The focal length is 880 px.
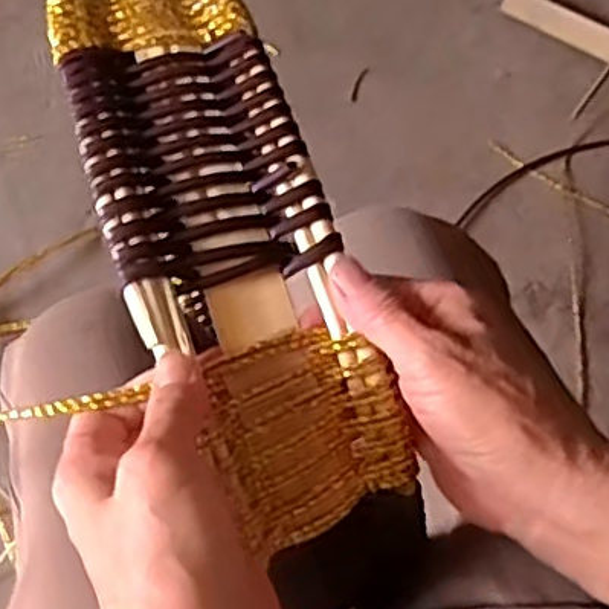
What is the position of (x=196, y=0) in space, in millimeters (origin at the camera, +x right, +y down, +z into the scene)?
(-58, -162, 459)

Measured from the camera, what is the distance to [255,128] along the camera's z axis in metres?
0.407

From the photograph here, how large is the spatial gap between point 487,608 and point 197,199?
0.766 ft

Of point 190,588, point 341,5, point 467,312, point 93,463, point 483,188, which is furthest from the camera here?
point 341,5

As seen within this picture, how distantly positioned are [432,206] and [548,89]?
24.9 centimetres

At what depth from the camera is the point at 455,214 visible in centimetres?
109.5

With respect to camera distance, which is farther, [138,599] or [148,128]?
[148,128]

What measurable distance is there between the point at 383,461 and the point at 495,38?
102.2cm

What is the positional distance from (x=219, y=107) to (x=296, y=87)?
0.755m

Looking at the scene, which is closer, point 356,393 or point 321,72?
point 356,393

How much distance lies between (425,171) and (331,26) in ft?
0.896

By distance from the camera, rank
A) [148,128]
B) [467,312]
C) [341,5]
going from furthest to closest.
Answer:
1. [341,5]
2. [148,128]
3. [467,312]

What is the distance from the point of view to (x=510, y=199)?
3.602 ft

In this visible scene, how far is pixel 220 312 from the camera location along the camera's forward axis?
0.362 m

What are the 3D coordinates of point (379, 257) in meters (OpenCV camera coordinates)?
(0.043, -0.027, 0.509)

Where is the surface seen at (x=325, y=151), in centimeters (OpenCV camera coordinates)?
(2.7, -19.5, 111.6)

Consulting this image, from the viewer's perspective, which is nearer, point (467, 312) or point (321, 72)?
point (467, 312)

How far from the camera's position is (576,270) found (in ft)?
3.445

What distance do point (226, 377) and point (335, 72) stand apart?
34.94 inches

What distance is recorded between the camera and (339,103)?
1.141 m

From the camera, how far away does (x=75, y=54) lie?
0.421 metres

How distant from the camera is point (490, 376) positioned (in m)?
0.324

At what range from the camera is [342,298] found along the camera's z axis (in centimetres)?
35.7
